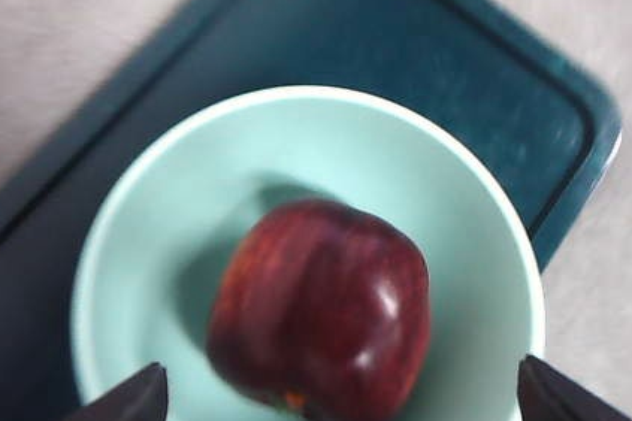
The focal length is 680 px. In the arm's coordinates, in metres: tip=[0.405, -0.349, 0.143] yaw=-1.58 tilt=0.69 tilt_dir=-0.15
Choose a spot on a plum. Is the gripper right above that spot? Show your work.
Plum: pixel (321, 312)
Going straight down, the gripper lands at: (321, 401)
Error right in the image: about -0.001 m
Error up in the image: about 0.023 m
Image right, in the arm's axes = (cos(yaw), sin(yaw)) = (cos(-1.58), sin(-1.58)) = (-0.009, -1.000)
Image up, in the arm's axes = (-sin(yaw), cos(yaw)) = (1.000, -0.009)
Move = error right * image right + error up * image up = -0.001 * (-0.009, -1.000) + 0.023 * (1.000, -0.009) = (0.023, 0.001) m
New position = tip + move = (0.405, -0.349) + (0.023, 0.001) = (0.428, -0.348) m
Distance to move = sqrt(0.023^2 + 0.001^2) = 0.023 m
Lined up (within 0.02 m)? 0.023 >= 0.02, so no
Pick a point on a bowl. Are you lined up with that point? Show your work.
Bowl: pixel (127, 290)
Going straight down, the gripper lands at: (321, 401)
Error right in the image: about -0.055 m
Error up in the image: about 0.030 m
Image right, in the arm's axes = (cos(yaw), sin(yaw)) = (cos(-1.58), sin(-1.58)) = (-0.009, -1.000)
Image up, in the arm's axes = (-sin(yaw), cos(yaw)) = (1.000, -0.009)
Move = error right * image right + error up * image up = -0.055 * (-0.009, -1.000) + 0.030 * (1.000, -0.009) = (0.030, 0.055) m
New position = tip + move = (0.405, -0.349) + (0.030, 0.055) = (0.435, -0.294) m
Distance to move = sqrt(0.030^2 + 0.055^2) = 0.063 m
Lined up (within 0.02 m)? 0.063 >= 0.02, so no
